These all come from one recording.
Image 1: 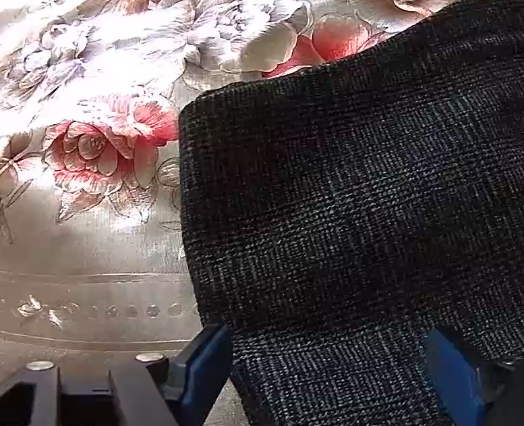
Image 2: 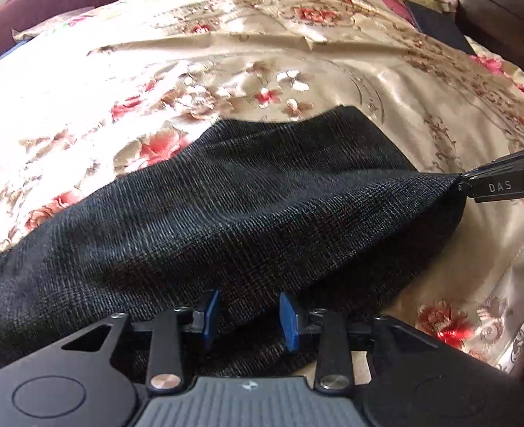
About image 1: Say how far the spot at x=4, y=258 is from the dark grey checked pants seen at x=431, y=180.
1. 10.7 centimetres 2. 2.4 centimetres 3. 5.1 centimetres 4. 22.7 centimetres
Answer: 4
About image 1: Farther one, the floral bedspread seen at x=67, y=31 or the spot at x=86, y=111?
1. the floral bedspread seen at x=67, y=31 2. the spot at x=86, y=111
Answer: 1
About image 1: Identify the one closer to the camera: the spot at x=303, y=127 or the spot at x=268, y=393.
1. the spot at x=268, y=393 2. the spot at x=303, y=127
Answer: 1
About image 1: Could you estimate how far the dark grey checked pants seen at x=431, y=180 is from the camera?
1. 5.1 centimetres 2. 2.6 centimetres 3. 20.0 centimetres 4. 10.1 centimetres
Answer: 3
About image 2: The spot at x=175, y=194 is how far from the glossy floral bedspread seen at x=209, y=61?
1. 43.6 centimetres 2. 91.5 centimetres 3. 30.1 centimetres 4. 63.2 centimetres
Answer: 3
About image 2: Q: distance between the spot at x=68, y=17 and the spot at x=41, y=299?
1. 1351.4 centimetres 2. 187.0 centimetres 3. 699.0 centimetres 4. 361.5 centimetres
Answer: 2
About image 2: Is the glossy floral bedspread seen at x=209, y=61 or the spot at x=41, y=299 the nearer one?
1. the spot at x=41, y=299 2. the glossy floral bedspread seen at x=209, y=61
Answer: 1
